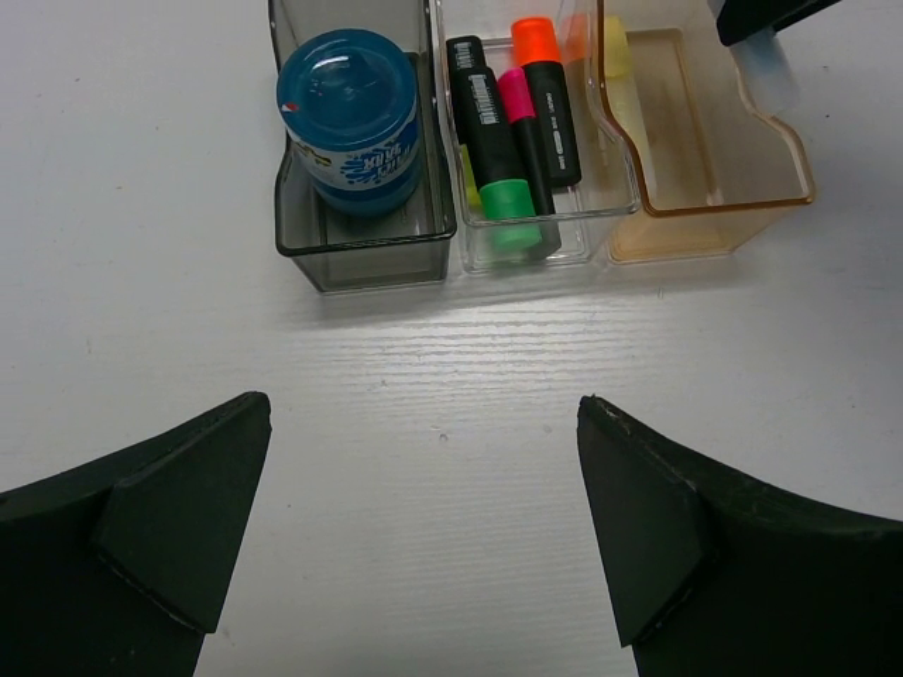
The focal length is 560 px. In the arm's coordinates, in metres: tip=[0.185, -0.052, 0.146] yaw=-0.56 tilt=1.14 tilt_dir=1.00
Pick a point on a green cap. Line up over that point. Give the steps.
Green cap: at (505, 198)
Going straight down, the gripper lands at: (423, 446)
Gap right in the image ≈ 0.039 m
Gap up in the image ≈ 0.122 m
Image right, in the arm's axes = (cos(yaw), sin(yaw)) = (cos(-0.56), sin(-0.56)) = (0.847, -0.531)
Image up, in the arm's axes = (-sin(yaw), cos(yaw)) = (0.531, 0.847)
Move = gap right × image right + gap up × image up = 0.039 × (0.847, -0.531) + 0.122 × (0.531, 0.847) = (0.098, 0.083) m
Target = tip + move = (0.185, -0.052) + (0.098, 0.083) = (0.283, 0.031) m
Distance to move = √(0.098² + 0.083²) = 0.128 m
Lined up before moving (within 0.02 m)? 0.128 ≥ 0.02, so no
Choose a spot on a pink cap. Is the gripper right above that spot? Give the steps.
Pink cap: at (512, 83)
Going straight down, the gripper lands at: (423, 446)
Gap right in the image ≈ 0.046 m
Gap up in the image ≈ 0.195 m
Image right, in the arm's axes = (cos(yaw), sin(yaw)) = (cos(-0.56), sin(-0.56)) = (0.847, -0.531)
Image up, in the arm's axes = (-sin(yaw), cos(yaw)) = (0.531, 0.847)
Move = gap right × image right + gap up × image up = 0.046 × (0.847, -0.531) + 0.195 × (0.531, 0.847) = (0.143, 0.141) m
Target = tip + move = (0.185, -0.052) + (0.143, 0.141) = (0.328, 0.089) m
Distance to move = √(0.143² + 0.141²) = 0.201 m
Lined up (within 0.02 m)? 0.201 ≥ 0.02, so no
